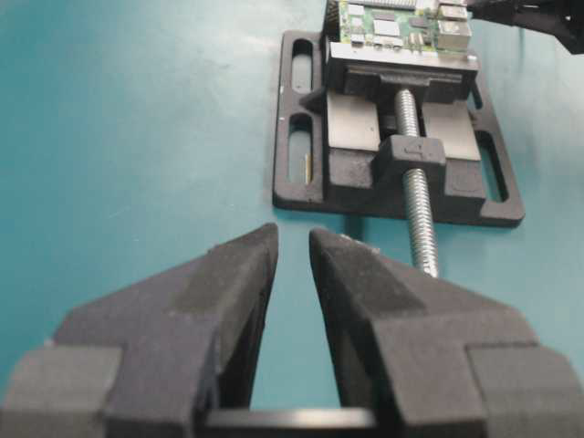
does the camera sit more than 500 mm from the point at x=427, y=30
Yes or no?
No
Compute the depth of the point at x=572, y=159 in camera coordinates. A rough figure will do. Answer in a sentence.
It's roughly 444 mm from the lens.
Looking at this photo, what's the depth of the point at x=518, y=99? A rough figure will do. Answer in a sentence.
That's 483 mm.
